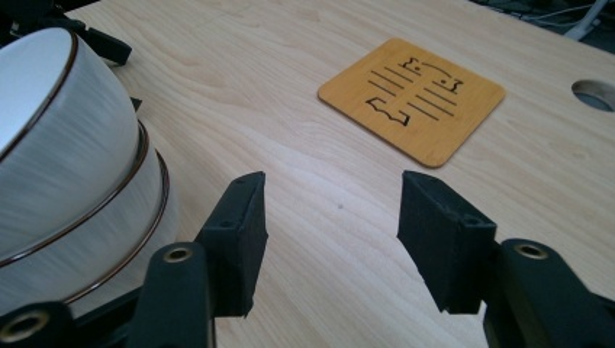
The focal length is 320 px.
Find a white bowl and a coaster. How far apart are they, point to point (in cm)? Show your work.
White bowl: at (81, 147), depth ≈ 13.2 cm
Coaster: at (411, 96), depth ≈ 30.9 cm
Difference across the image ≈ 20.8 cm
Depth difference = 30.9 - 13.2 = 17.7 cm
Distance = sqrt(difference across the image^2 + depth difference^2) = sqrt(20.8^2 + 17.7^2) = 27.3 cm
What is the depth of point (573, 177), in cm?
25.9
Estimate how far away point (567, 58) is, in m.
0.35
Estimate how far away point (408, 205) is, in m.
0.10
